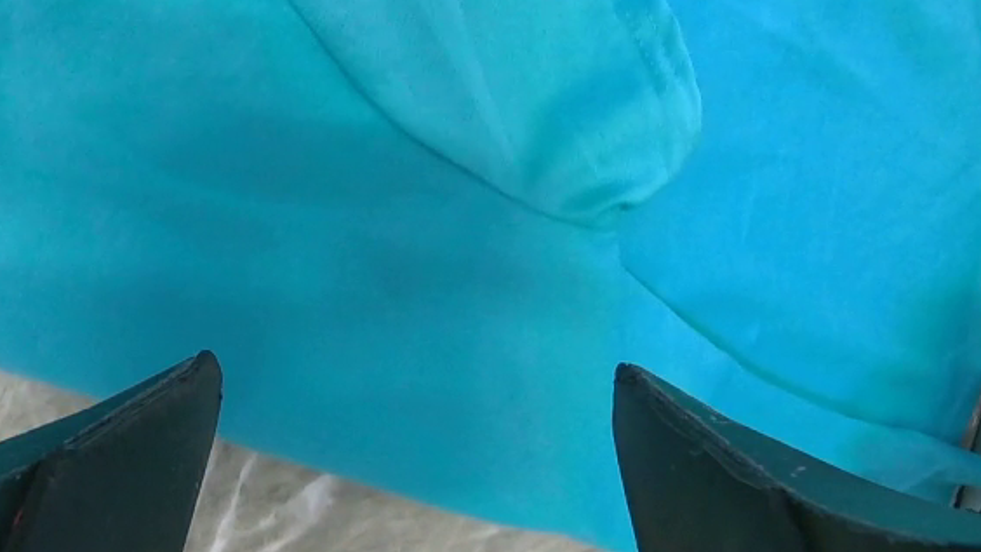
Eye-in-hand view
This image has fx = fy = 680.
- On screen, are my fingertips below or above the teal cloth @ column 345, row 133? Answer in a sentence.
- In the photo, the fingertips are below the teal cloth @ column 345, row 133.
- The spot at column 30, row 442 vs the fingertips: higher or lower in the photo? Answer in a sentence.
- The spot at column 30, row 442 is lower in the photo.
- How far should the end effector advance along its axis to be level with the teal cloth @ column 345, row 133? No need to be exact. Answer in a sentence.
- Along the gripper's pointing direction, the teal cloth @ column 345, row 133 lies ahead of the fingertips by 9cm.
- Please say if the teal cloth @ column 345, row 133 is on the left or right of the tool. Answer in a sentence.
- From the hand's current position, the teal cloth @ column 345, row 133 is to the left.
